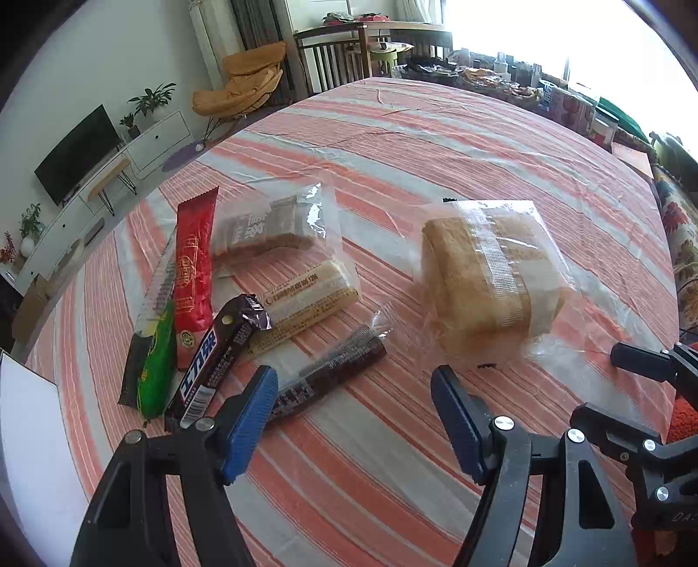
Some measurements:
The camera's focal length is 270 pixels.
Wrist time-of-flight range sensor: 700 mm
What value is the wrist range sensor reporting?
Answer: 700 mm
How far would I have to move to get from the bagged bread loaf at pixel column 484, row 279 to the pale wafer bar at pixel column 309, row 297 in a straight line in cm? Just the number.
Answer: 10.1
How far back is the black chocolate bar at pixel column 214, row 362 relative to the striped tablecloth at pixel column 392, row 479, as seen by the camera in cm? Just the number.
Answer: 2.1
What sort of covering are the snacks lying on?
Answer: A striped red-and-white cloth
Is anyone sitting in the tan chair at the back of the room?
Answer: No, it's empty.
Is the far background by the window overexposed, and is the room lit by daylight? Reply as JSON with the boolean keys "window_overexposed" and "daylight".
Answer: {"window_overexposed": true, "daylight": true}
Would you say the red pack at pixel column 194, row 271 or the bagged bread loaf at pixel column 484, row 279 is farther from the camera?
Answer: red pack
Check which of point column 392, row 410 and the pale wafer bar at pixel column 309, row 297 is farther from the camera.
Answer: pale wafer bar at pixel column 309, row 297
